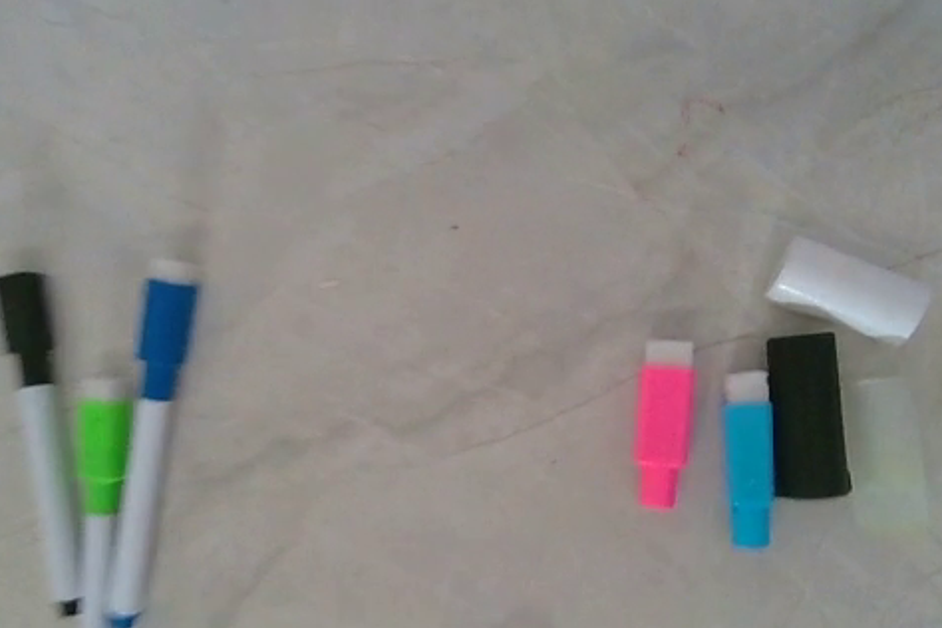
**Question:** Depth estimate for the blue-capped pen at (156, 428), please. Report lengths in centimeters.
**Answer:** 22.9 centimeters

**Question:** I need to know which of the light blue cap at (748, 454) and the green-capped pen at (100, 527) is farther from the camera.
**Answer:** the green-capped pen

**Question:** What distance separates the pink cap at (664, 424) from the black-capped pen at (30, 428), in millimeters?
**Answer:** 189 millimeters

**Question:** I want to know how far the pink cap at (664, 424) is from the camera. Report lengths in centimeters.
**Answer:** 18.7 centimeters

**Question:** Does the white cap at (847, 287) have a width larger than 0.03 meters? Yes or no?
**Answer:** no

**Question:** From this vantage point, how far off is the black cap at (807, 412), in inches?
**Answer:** 7.0 inches

